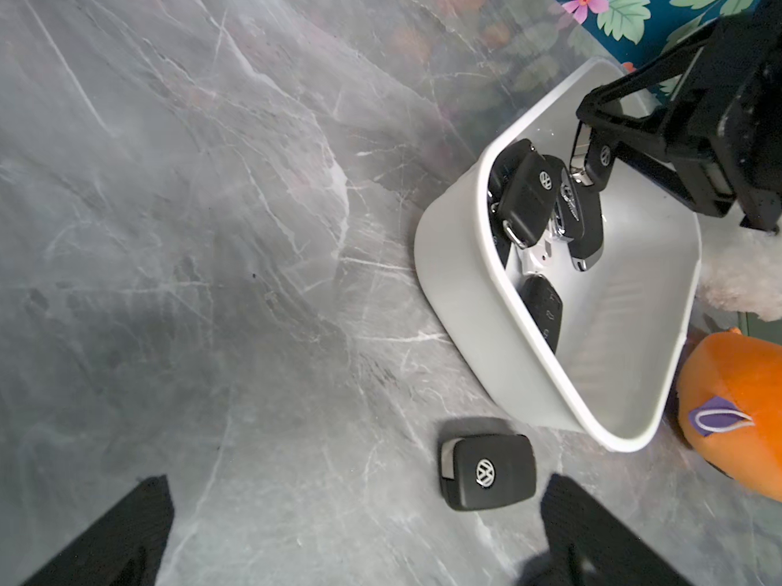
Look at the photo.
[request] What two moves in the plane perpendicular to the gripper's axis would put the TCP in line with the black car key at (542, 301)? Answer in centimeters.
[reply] 11.6 cm to the right, 3.9 cm down
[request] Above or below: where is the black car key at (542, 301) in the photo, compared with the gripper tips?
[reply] above
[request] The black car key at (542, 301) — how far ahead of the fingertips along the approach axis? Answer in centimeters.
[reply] approx. 15.5 cm
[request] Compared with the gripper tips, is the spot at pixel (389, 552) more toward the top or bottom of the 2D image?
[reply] bottom
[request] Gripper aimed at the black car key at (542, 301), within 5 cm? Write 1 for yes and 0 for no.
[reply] 0
